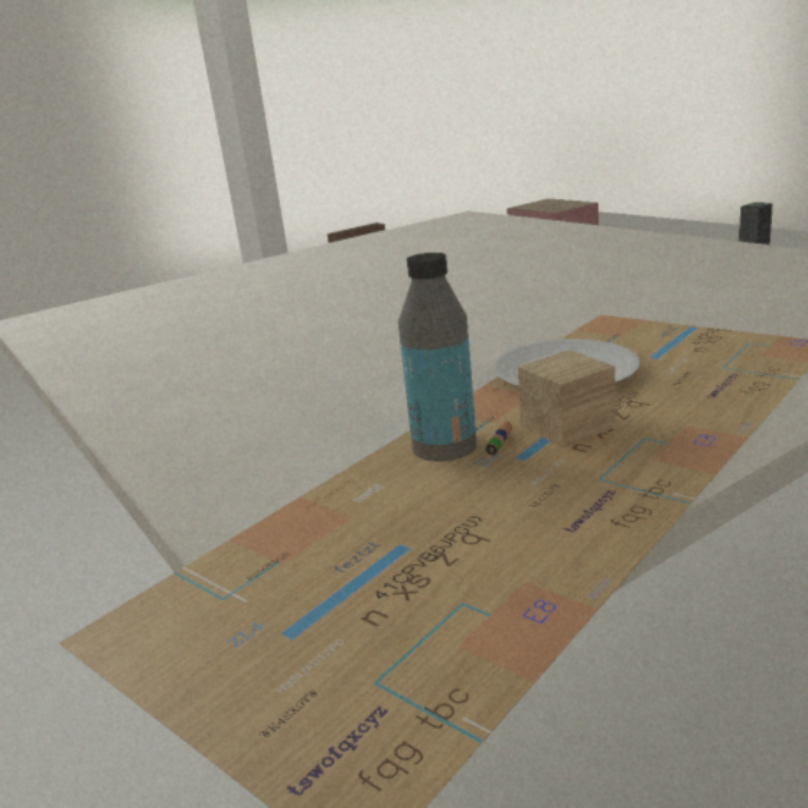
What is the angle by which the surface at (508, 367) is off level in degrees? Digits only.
21
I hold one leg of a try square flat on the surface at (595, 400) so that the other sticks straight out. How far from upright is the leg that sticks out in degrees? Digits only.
90
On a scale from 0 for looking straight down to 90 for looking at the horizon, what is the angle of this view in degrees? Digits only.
67
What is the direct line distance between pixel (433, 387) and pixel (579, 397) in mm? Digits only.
116
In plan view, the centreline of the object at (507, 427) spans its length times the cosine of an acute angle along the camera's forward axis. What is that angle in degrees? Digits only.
25
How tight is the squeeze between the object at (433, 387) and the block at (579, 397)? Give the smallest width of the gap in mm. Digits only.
44
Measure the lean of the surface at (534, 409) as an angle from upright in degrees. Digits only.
0
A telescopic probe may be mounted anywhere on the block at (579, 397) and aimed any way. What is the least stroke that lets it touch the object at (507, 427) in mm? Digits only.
12
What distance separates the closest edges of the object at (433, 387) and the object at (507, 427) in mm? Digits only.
11
